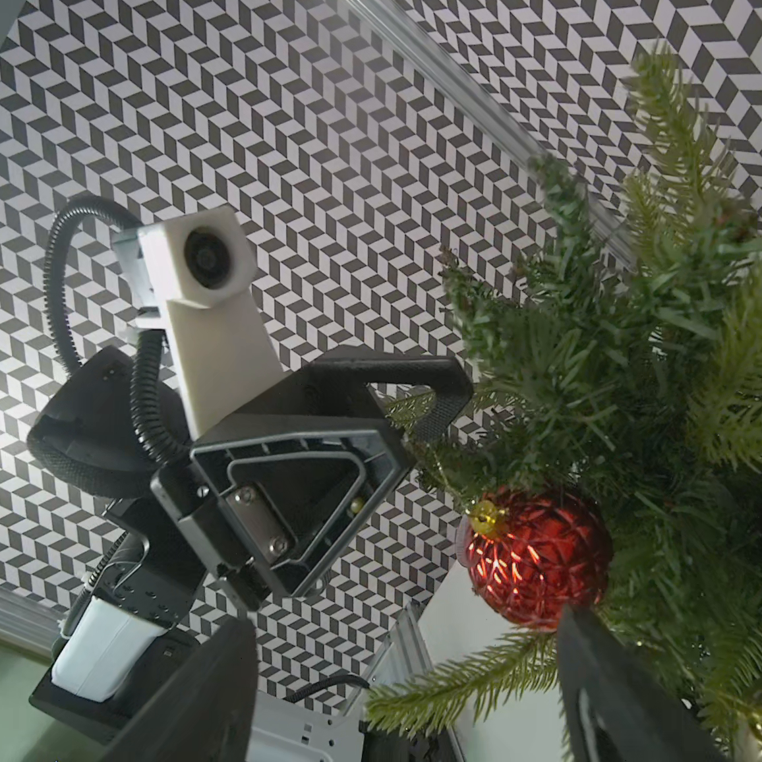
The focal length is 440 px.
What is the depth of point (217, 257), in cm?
18.0
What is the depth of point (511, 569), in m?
0.152
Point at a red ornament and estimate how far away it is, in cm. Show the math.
Pixel: (537, 543)
Endpoints: (538, 494), (538, 628)
Apparent size = 628 − 494 = 134 px
Physical size ≈ 4.5 cm
Depth = focal length × physical size / apparent size = 440 × 4.5 / 134 = 14.8 cm
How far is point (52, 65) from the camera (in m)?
0.592
